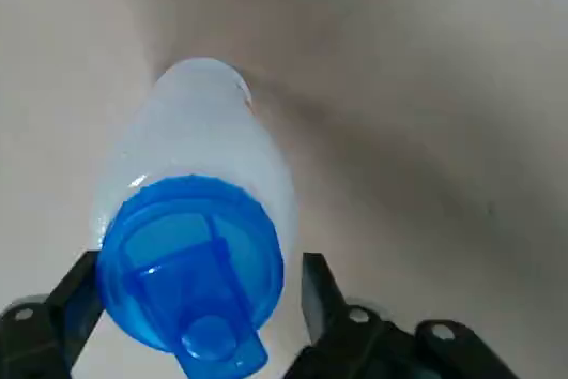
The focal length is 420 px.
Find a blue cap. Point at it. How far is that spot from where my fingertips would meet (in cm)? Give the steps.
Where the fingertips would meet: at (205, 264), depth ≈ 15.6 cm
Blue cap: at (190, 260), depth ≈ 12.5 cm
Forward = object depth - fingertip depth = 12.5 - 15.6 = -3.1 cm
Right of the fingertips ≈ -0.3 cm
Down from the fingertips ≈ -1.1 cm
Total distance = √(forward² + right² + down²) = √((-3.1)² + (-0.3)² + (-1.1)²) = 3.3 cm
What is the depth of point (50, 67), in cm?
35.4
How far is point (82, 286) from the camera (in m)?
0.124
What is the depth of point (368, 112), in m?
0.375
